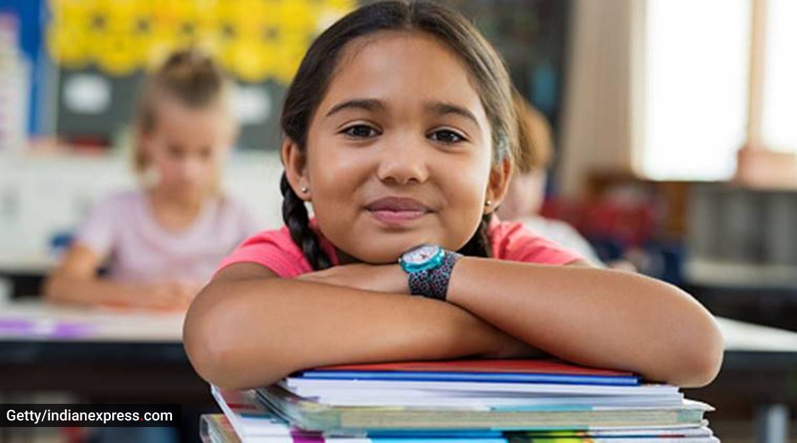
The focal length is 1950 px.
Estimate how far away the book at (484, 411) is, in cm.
109.7
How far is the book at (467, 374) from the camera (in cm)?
112.0
